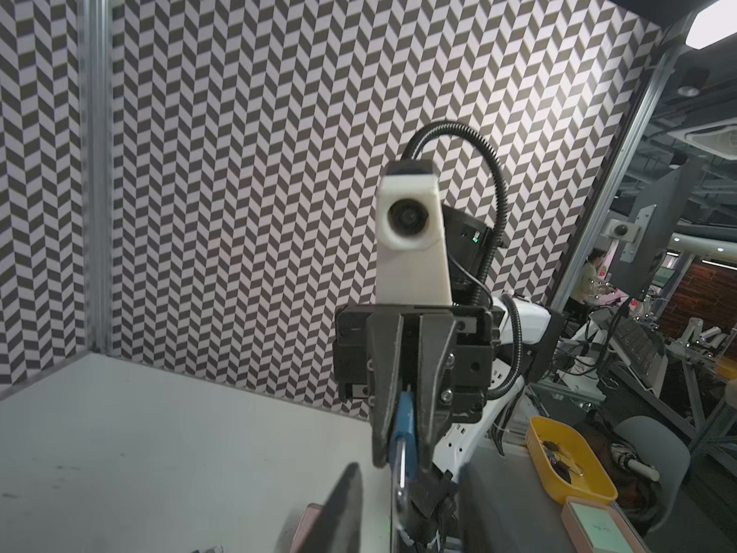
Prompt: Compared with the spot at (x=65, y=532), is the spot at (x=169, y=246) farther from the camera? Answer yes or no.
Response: Yes

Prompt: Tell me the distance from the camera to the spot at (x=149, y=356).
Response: 32 inches

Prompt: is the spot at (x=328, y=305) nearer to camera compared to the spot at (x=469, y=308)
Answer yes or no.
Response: No

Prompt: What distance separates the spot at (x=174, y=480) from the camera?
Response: 20 inches

